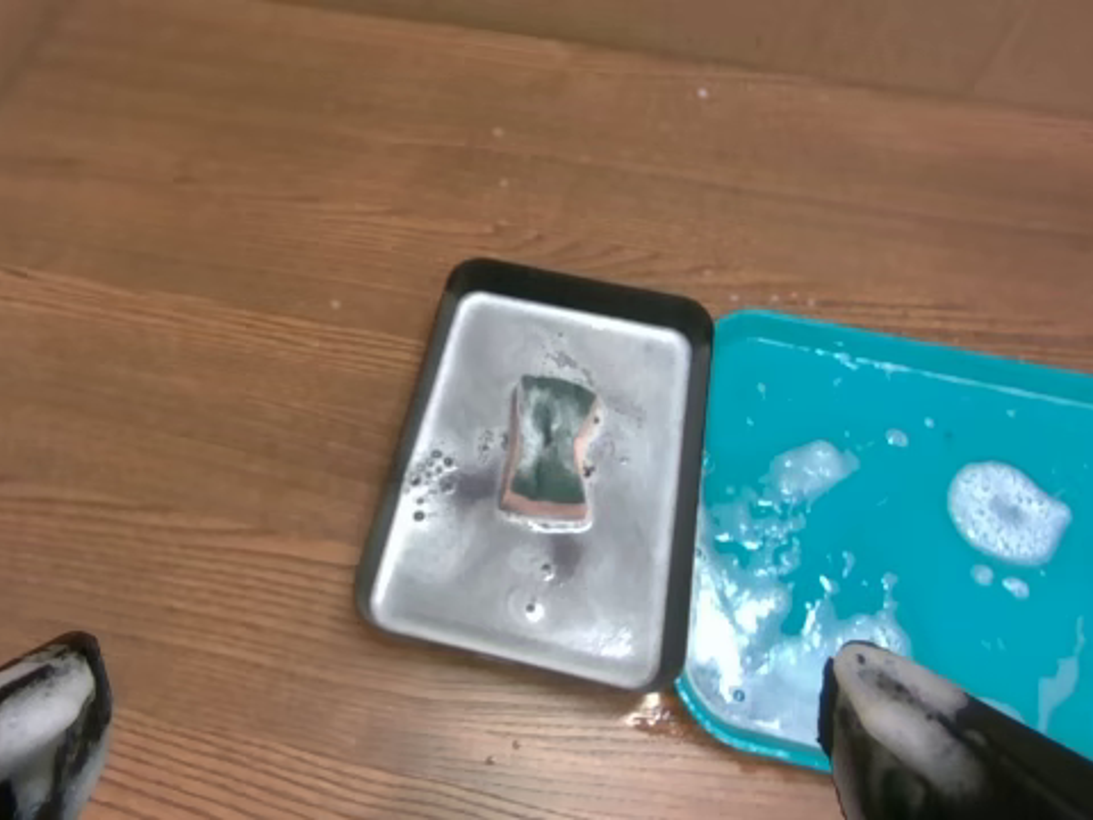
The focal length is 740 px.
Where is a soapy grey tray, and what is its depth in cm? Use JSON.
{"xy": [563, 600], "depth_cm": 44.1}
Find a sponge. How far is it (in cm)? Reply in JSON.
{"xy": [559, 411], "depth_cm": 47.9}
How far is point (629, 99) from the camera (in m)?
0.672
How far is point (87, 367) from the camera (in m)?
0.526
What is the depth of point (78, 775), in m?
0.090
